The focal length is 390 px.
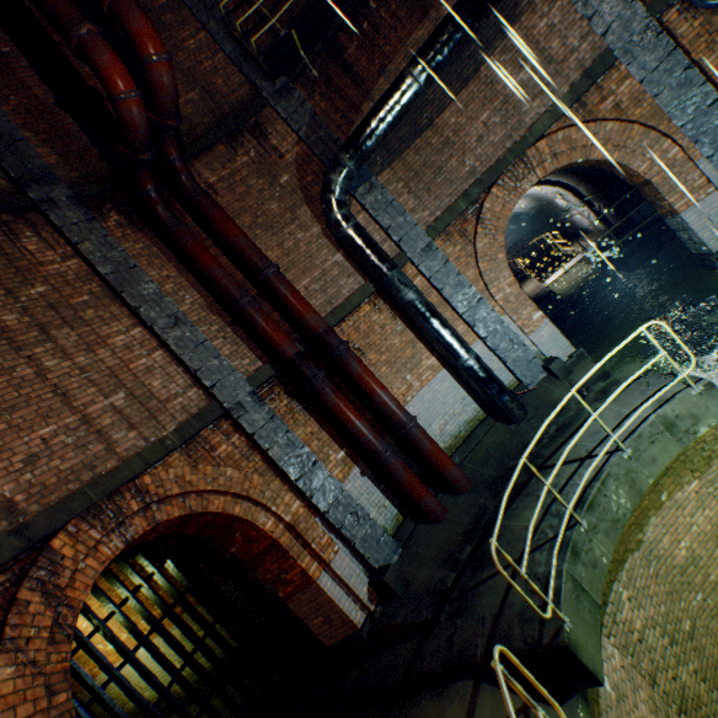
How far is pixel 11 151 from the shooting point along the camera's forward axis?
7228mm

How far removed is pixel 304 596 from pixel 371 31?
11847mm

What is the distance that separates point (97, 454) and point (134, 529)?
1.19 metres

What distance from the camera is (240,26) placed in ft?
30.0

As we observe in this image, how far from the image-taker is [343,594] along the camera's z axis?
6.77 m

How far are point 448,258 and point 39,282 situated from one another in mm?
7917

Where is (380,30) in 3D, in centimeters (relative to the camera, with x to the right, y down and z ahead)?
(49, -745, 896)

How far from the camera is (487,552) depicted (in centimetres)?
638

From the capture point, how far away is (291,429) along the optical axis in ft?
25.5

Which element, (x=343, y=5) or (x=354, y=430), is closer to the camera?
(x=354, y=430)

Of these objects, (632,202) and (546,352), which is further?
(632,202)

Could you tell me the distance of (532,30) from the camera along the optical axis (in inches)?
314

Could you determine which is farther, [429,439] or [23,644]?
[429,439]

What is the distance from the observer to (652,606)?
5775mm

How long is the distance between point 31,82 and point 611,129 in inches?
458

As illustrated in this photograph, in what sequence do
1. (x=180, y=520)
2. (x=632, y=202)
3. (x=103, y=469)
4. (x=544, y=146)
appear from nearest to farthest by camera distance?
(x=103, y=469), (x=180, y=520), (x=544, y=146), (x=632, y=202)

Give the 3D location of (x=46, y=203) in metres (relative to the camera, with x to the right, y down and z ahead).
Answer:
(-5.59, -2.77, 7.16)

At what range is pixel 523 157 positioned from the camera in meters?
8.68

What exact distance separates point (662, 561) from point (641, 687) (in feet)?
6.16

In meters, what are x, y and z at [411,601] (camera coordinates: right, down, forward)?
(0.87, 4.04, 6.50)

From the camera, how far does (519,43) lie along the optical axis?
8155mm

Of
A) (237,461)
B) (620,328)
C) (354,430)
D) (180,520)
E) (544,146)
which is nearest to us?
(180,520)

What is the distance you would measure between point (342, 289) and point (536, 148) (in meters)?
5.24
